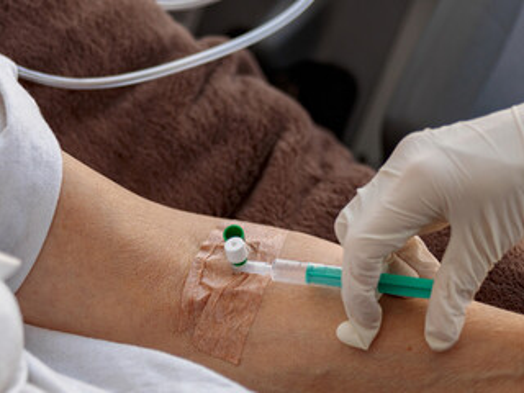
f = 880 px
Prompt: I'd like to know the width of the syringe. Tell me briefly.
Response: Roughly 1.1 cm.

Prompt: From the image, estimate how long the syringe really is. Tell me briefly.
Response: About 10.3 cm.

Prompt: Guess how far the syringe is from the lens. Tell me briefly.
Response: About 43.1 cm from the camera.

